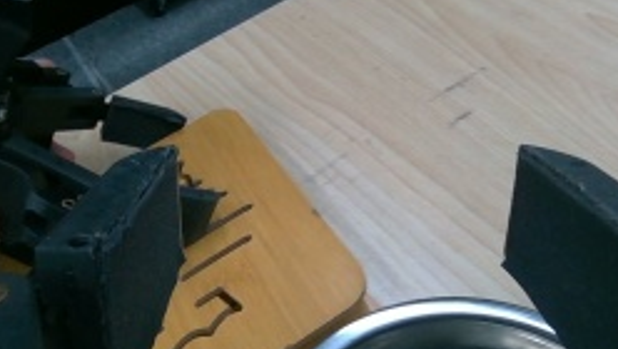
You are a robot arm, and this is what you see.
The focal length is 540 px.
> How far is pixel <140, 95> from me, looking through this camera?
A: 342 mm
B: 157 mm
A
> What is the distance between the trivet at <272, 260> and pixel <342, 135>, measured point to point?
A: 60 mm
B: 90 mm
B
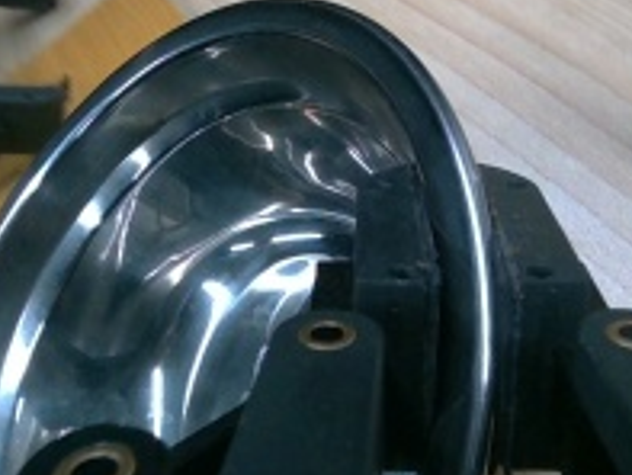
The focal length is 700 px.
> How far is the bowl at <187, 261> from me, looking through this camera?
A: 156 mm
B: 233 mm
A
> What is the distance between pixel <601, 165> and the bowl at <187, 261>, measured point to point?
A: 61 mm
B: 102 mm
B
